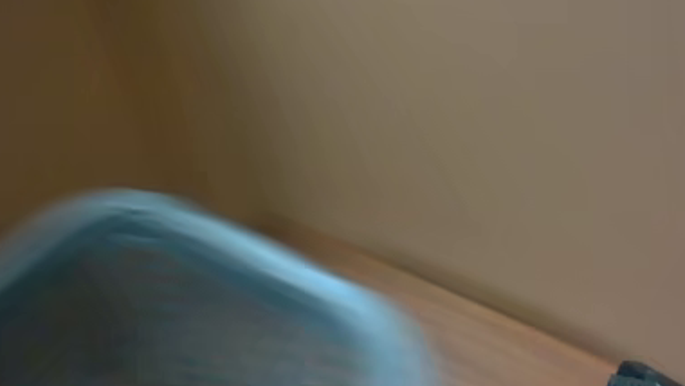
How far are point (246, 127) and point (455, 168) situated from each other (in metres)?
0.31

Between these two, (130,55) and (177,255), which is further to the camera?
(130,55)

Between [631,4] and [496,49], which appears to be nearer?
[631,4]

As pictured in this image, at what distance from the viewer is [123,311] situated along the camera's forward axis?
45.3 centimetres

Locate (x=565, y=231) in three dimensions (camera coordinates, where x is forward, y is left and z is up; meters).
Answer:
(0.542, -0.200, -0.035)

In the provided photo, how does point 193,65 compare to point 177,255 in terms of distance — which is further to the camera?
point 193,65

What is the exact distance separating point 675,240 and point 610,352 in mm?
171

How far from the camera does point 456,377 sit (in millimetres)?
613

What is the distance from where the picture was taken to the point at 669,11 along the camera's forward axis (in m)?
0.38

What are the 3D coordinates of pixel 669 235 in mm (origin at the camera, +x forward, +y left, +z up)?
(478, -259, -34)

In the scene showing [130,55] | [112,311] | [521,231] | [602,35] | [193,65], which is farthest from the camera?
[193,65]

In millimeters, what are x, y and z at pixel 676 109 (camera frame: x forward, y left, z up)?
(414, -229, 58)

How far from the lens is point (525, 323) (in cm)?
65.0

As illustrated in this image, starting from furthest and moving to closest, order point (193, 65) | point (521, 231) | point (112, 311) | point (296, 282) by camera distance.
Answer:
1. point (193, 65)
2. point (521, 231)
3. point (112, 311)
4. point (296, 282)

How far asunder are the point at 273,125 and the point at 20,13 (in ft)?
0.99

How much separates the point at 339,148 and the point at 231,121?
0.19 metres

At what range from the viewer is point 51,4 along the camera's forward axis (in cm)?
57.7

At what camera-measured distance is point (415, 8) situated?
1.605 feet

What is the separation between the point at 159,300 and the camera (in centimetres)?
46.8

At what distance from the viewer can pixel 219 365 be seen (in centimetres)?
49.9

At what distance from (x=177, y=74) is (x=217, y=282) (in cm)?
39.3

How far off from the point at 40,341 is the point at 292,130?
0.39 meters

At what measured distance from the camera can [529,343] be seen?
0.63 metres
